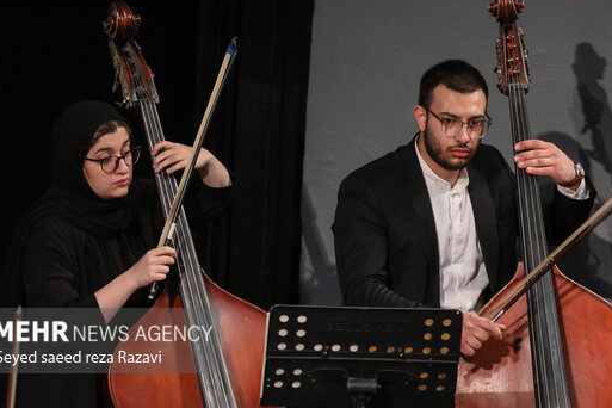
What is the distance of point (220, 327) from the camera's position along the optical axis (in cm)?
479

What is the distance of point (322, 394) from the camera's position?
4.36 meters

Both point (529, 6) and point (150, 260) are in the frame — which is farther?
point (529, 6)

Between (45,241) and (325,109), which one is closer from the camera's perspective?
(45,241)

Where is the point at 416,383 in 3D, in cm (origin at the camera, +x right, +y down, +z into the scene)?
(25, 40, 437)

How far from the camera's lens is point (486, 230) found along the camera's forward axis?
5.52 m

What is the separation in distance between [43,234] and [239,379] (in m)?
0.61

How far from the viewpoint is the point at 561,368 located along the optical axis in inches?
184

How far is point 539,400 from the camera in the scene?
462 centimetres

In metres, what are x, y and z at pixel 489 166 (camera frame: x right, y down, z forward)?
(0.54, -0.11, 5.76)

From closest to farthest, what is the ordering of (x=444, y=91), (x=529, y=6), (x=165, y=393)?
(x=165, y=393) < (x=444, y=91) < (x=529, y=6)

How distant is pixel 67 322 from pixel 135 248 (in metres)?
0.50

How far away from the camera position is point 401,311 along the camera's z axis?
4.24 meters

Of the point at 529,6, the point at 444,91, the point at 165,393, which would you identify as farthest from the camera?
the point at 529,6

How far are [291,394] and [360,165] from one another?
2528 mm

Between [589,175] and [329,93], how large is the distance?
37.2 inches

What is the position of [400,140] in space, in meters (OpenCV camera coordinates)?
(0.33, -0.22, 6.75)

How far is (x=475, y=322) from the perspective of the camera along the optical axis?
465 centimetres

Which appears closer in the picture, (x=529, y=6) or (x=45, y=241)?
(x=45, y=241)

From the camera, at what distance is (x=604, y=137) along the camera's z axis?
655cm

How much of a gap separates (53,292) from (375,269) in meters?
0.98

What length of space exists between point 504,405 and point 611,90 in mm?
2100

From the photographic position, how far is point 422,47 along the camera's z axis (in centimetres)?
674
